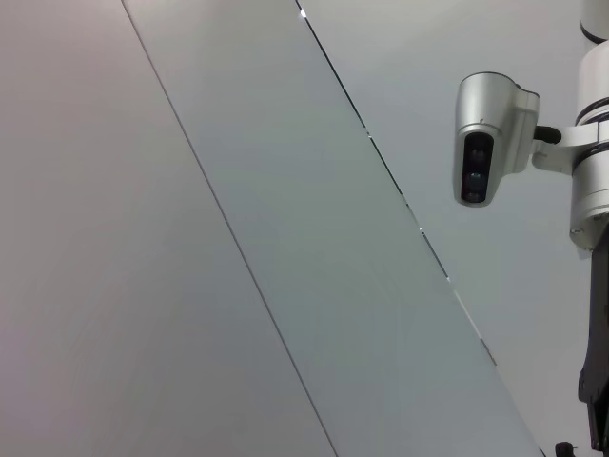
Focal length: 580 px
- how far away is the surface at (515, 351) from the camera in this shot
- Roughly 34.3 inches.
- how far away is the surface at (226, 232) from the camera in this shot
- Roughly 24.2 inches.
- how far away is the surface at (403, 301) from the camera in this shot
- Roughly 31.1 inches.
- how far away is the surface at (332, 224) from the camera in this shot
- Roughly 29.7 inches.
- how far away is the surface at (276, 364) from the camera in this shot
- Roughly 22.9 inches.
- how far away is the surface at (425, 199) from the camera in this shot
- Roughly 35.9 inches.
